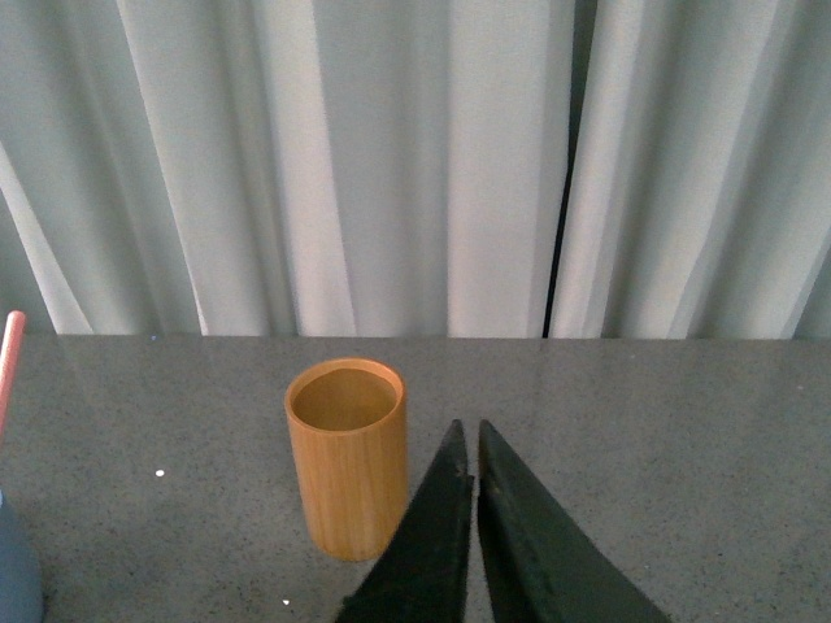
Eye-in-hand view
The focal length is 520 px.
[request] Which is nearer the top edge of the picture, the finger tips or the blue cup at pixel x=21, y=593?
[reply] The finger tips.
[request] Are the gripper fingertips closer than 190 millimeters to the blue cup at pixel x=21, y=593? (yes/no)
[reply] No.
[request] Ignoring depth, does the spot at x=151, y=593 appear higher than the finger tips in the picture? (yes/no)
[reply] No.
